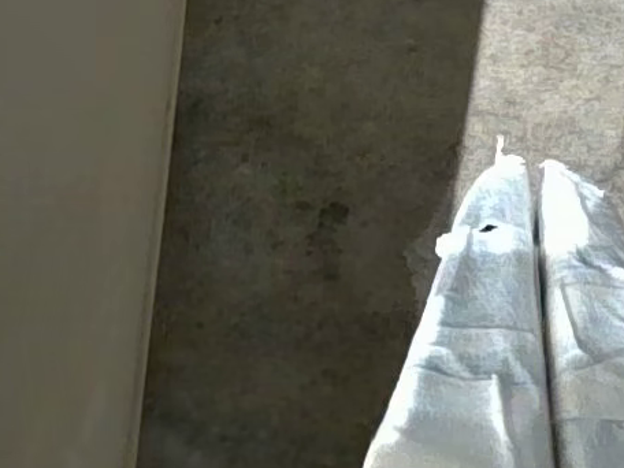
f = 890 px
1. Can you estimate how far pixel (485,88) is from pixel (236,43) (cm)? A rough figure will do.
roughly 15 cm
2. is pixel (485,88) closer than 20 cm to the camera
no
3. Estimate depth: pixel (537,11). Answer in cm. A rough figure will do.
roughly 51 cm
